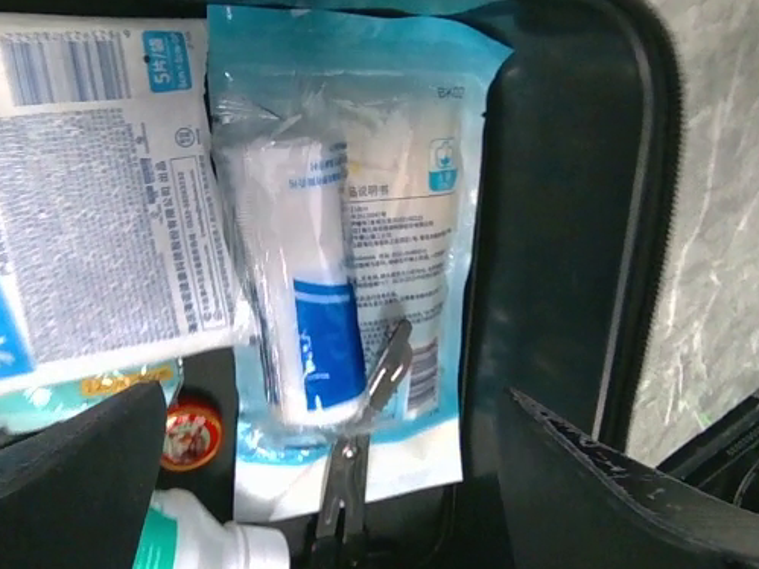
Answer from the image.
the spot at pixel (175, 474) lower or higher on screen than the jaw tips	lower
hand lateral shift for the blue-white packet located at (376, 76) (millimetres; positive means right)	+12
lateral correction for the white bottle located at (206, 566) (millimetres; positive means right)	-41
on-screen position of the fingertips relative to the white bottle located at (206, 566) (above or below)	above
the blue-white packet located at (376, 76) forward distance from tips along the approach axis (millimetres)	102
